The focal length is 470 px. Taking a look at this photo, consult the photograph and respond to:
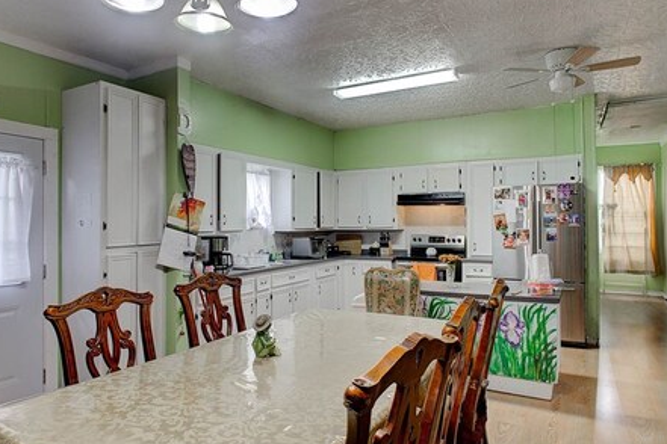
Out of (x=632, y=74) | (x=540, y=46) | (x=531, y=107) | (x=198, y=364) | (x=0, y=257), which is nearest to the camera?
(x=198, y=364)

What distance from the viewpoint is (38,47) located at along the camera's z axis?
317 centimetres

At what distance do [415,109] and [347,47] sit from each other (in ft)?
7.20

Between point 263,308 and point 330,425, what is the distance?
3.41 meters

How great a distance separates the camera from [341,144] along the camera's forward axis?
6705mm

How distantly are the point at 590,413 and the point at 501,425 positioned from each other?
714 millimetres

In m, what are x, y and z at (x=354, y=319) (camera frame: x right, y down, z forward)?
(0.11, 0.54, 2.58)

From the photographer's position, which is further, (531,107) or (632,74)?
(531,107)

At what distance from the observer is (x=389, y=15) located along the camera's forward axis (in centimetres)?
300

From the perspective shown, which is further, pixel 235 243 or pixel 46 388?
pixel 235 243

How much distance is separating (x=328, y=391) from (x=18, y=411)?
0.93 m

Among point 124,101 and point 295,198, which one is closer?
point 124,101

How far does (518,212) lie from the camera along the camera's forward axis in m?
5.08

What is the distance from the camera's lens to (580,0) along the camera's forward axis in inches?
114

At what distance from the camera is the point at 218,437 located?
1.18 metres

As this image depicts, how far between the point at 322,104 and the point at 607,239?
5.99 metres

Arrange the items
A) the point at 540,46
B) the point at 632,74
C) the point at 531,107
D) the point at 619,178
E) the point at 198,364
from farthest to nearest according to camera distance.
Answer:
the point at 619,178 → the point at 531,107 → the point at 632,74 → the point at 540,46 → the point at 198,364

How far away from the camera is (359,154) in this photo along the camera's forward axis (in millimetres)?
6577

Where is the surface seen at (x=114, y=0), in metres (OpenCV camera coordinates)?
(-0.94, -0.94, 1.92)

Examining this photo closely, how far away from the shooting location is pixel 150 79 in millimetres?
3829

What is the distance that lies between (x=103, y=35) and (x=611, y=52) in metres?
3.76

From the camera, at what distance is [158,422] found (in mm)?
1259

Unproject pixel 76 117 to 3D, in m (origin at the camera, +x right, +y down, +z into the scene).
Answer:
(-1.89, -0.77, 3.28)
